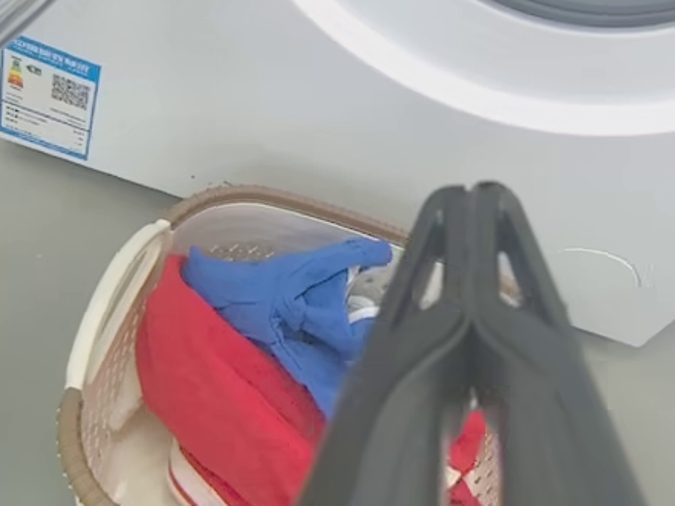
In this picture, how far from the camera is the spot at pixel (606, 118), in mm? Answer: 508 mm
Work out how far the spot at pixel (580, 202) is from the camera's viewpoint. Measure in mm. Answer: 570 mm
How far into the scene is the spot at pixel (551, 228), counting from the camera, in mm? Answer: 597 mm
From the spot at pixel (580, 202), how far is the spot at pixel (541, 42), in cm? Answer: 14.7 cm
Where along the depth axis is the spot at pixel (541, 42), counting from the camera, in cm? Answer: 48.1 cm
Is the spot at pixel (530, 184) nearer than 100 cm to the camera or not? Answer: Yes
